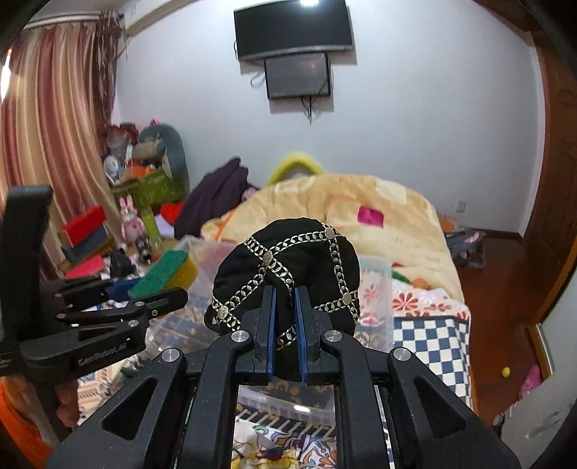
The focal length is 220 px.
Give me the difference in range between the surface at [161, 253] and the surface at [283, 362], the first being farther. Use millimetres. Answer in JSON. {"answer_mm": 787}
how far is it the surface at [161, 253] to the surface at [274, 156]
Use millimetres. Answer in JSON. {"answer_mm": 996}
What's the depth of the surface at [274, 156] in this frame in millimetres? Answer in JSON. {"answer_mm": 1485}
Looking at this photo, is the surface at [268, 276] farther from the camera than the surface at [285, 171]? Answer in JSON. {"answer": false}
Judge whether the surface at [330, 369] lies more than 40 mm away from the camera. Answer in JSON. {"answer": true}
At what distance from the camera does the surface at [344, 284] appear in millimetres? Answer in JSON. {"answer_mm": 130}
